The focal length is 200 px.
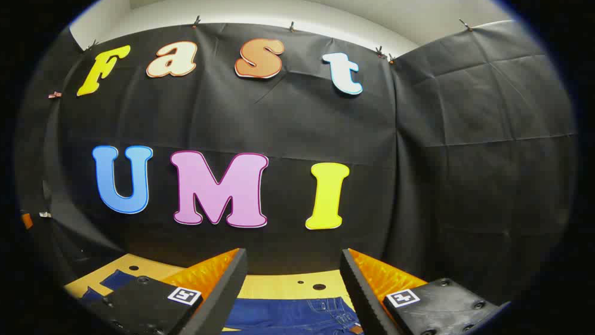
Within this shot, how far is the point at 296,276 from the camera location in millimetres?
744

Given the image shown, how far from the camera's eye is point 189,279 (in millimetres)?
77

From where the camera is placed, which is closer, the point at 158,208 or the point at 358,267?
the point at 358,267

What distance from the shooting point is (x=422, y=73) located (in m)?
0.912

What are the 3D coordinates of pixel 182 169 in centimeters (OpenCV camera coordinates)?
(-46.3, 1.2, 67.4)

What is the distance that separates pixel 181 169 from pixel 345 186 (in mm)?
771

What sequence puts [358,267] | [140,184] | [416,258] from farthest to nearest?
1. [416,258]
2. [140,184]
3. [358,267]

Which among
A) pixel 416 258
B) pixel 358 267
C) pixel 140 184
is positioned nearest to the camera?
pixel 358 267

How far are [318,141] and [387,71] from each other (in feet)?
2.773

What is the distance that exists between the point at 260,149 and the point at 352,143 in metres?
0.473

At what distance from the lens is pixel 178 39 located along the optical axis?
61.1 cm

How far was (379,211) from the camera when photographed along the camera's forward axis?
40.68 inches

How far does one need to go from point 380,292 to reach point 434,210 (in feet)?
3.770

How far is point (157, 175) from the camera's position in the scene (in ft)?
2.078

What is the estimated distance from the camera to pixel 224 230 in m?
0.742

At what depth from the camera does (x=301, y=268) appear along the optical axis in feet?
2.858

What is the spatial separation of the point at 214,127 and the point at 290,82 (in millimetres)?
429

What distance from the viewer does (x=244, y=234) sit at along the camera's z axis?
773mm

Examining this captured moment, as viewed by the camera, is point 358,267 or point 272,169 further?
point 272,169

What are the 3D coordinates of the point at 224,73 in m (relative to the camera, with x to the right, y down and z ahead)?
(-0.329, -0.483, 0.718)

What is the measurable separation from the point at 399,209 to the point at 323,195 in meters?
0.564

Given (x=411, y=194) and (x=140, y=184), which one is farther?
(x=411, y=194)

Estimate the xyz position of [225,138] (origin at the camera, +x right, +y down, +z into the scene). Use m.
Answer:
(-0.294, -0.136, 0.737)
